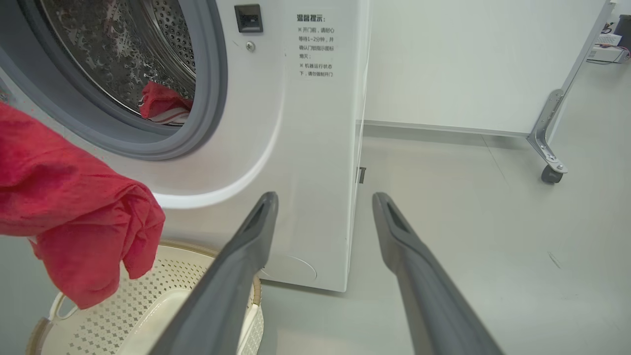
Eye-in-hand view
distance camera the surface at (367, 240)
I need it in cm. 54.0 centimeters.
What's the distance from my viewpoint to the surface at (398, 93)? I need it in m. The camera is 0.748 meters from the surface at (398, 93).
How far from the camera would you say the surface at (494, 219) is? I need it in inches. Estimated at 22.6 inches.
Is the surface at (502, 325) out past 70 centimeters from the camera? no
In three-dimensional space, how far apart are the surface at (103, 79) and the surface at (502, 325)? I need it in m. Straight line: 0.768 meters.
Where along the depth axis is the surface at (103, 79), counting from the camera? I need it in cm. Depth: 36.9 centimeters.
